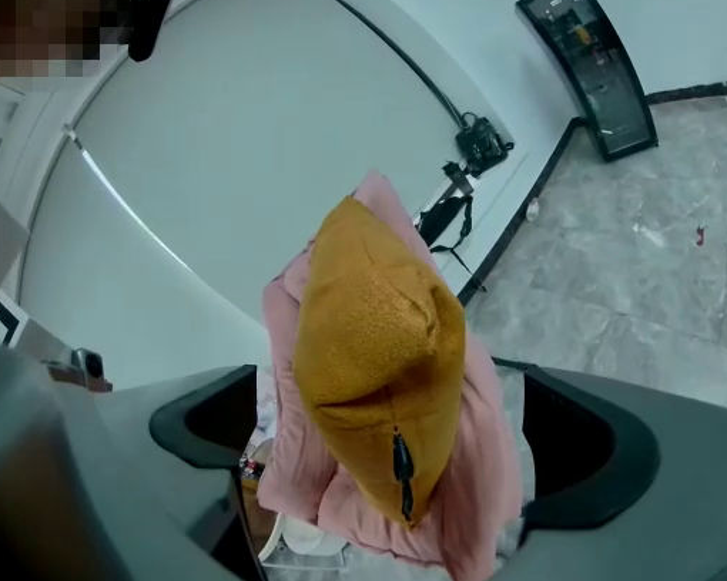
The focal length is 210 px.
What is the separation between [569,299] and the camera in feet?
2.116

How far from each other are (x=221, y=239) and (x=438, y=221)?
3.586 feet

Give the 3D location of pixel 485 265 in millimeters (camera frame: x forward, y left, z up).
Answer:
(1075, -675, 129)

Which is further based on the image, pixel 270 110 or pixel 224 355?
pixel 224 355

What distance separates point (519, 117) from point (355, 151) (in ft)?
3.515

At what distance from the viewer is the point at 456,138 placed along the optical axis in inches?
41.69

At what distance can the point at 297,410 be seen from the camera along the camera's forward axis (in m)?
0.598

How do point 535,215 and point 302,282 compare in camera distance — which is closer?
point 302,282

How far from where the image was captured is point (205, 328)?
1.039m

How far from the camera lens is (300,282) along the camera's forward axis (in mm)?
664

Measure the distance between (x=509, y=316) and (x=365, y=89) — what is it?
4.590ft

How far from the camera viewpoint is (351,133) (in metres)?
0.946

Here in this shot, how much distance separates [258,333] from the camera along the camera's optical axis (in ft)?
3.661

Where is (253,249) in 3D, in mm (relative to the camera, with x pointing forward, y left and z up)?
(992, 540, 187)

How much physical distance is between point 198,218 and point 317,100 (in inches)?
32.69

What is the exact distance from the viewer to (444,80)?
86.2cm

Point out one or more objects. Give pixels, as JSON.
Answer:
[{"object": "pillow", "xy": [369, 341]}]

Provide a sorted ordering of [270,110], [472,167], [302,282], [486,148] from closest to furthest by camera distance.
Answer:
[302,282], [270,110], [486,148], [472,167]
